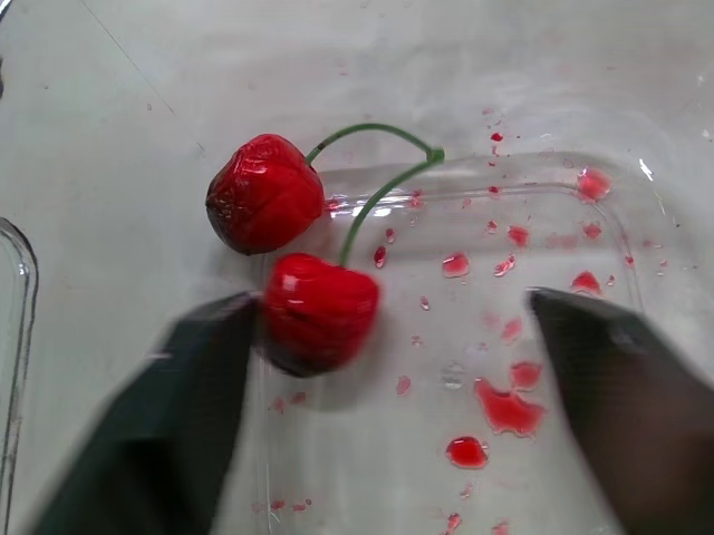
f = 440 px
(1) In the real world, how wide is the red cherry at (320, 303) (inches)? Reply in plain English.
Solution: The red cherry at (320, 303) is roughly 1.0 in across.
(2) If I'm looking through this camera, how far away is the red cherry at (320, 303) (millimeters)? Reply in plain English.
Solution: Looking through the camera, the red cherry at (320, 303) is about 101 mm away.
